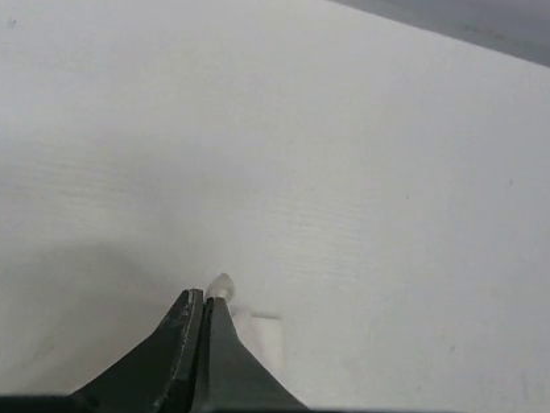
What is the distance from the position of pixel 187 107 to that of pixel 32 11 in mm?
90

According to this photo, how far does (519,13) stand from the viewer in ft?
1.181

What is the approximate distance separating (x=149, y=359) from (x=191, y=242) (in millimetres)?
197

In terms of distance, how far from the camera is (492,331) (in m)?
0.400

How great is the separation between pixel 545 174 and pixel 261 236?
0.829 feet

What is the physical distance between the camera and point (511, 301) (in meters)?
0.410

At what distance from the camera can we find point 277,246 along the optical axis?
0.312 m

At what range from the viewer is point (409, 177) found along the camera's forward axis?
36.2cm

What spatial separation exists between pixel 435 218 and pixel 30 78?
0.272 meters

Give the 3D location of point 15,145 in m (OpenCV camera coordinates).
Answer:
(-0.126, -0.030, 0.243)

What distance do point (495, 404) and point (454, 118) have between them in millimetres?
218

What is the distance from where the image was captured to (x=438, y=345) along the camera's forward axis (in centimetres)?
37.4

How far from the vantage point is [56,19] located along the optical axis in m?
0.254

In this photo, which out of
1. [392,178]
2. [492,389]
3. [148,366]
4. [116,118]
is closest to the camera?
[148,366]

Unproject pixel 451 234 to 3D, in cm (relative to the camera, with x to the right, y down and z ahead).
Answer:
(12.4, 2.0, 38.0)

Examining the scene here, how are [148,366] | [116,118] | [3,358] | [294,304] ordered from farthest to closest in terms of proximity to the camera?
[294,304], [116,118], [3,358], [148,366]

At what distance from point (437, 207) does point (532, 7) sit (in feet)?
0.447

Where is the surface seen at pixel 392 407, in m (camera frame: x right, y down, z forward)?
(0.080, 0.137, 0.354)

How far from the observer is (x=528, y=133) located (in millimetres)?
418

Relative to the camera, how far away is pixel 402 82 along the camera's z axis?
359 millimetres

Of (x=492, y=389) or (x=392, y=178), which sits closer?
(x=392, y=178)

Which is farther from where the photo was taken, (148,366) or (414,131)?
(414,131)
